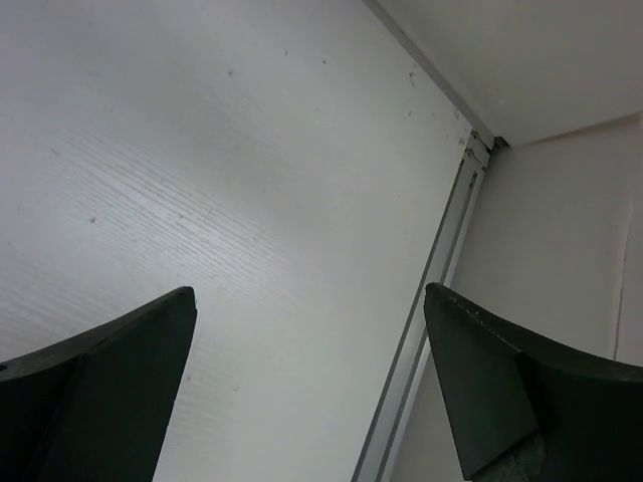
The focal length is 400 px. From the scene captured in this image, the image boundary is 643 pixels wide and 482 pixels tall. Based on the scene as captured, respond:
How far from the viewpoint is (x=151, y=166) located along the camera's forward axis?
0.898 feet

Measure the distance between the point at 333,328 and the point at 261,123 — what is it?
18.4 centimetres

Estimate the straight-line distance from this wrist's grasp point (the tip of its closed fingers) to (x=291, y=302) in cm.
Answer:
18.0

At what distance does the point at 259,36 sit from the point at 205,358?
26.2cm

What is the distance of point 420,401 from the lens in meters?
0.419

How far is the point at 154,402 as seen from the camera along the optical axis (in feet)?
0.369

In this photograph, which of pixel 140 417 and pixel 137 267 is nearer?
pixel 140 417

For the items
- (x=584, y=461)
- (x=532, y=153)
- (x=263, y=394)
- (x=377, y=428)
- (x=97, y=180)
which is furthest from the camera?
(x=532, y=153)

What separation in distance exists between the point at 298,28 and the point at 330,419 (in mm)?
343

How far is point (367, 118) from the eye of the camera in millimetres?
390

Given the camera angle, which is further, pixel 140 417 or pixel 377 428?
pixel 377 428

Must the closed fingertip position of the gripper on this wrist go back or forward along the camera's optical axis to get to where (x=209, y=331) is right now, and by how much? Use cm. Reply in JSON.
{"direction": "forward", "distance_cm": 13.8}

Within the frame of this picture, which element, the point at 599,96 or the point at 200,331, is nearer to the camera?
the point at 200,331

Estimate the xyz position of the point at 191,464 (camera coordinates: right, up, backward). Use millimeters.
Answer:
(-91, -152, -271)

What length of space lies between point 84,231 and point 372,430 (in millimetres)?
300

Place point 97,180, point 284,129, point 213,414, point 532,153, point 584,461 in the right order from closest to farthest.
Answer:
point 584,461, point 97,180, point 213,414, point 284,129, point 532,153

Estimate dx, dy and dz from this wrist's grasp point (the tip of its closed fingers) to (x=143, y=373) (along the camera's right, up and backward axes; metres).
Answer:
(-0.043, -0.016, 0.043)

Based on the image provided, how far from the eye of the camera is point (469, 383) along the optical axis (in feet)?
0.343

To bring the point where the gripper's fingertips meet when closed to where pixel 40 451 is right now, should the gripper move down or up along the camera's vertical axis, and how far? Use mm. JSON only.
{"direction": "down", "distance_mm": 17}

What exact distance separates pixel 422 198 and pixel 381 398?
0.209 metres

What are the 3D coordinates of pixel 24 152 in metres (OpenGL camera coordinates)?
(-0.178, 0.055, -0.234)

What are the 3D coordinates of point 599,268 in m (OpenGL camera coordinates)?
(0.258, -0.023, -0.368)

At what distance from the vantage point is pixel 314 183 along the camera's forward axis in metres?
0.349

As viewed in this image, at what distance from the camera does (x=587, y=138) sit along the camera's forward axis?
0.454m

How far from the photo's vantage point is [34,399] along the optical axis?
0.067m

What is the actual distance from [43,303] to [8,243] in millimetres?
40

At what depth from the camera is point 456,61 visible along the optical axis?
45.7 cm
